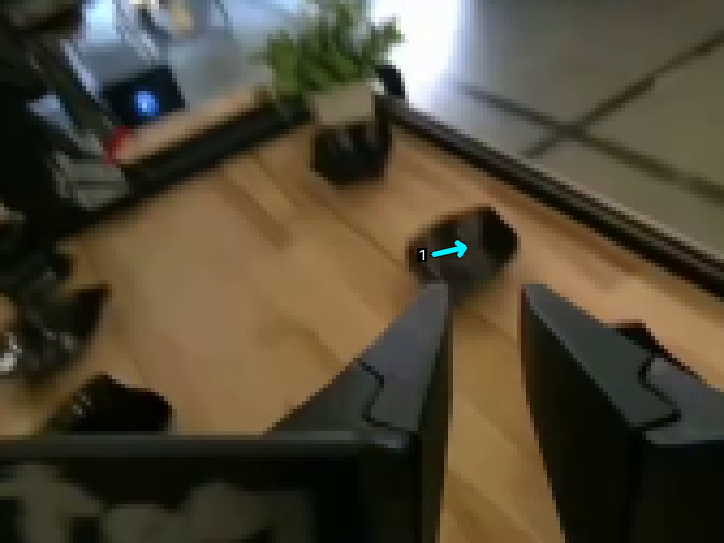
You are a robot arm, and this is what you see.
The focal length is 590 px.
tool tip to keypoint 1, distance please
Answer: 0.363 m
